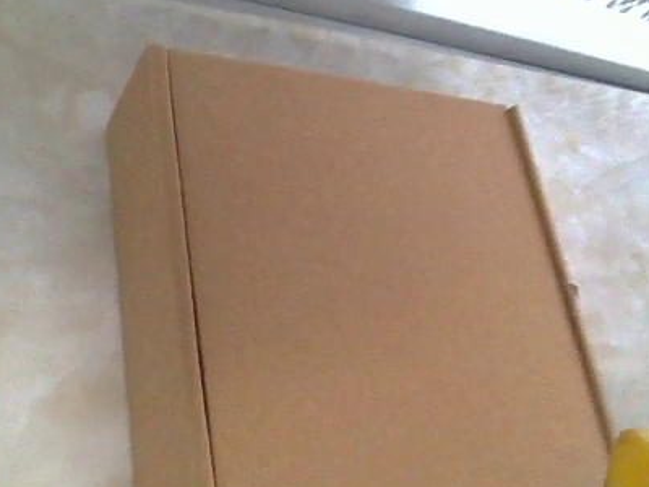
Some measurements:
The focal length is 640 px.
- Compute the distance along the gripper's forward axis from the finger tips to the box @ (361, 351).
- 0.08 metres
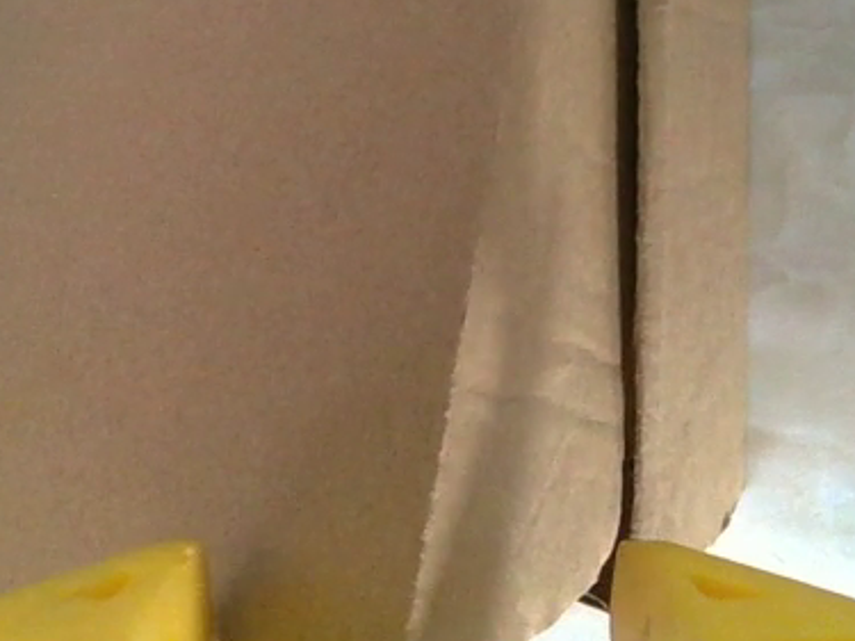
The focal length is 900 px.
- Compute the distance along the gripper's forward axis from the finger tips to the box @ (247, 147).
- 0.04 metres
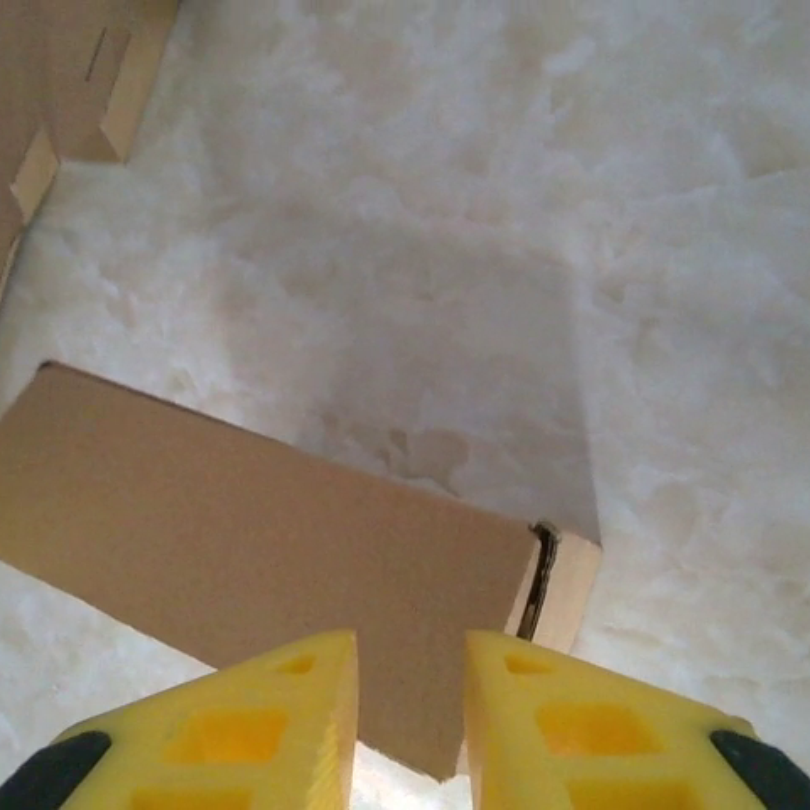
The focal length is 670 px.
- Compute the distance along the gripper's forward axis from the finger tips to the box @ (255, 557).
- 0.05 metres
